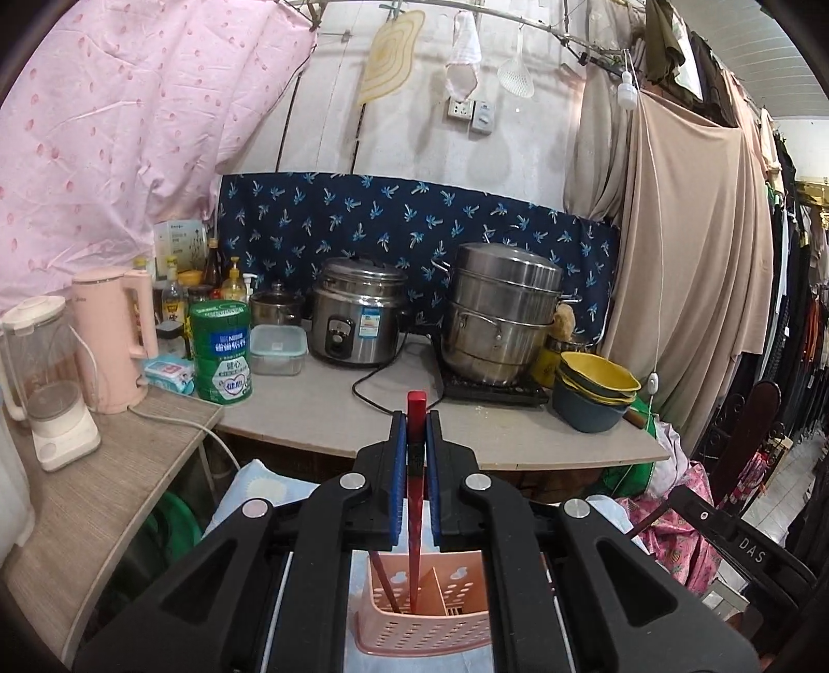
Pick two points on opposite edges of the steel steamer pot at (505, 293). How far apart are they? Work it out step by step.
True size: about 27.3 cm
Opposite edges: (444, 317), (555, 310)
Size in the image = sqrt((555 - 444)^2 + (317 - 310)^2) = 111 px
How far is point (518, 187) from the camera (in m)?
1.04
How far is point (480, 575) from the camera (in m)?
0.25
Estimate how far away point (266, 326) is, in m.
0.79
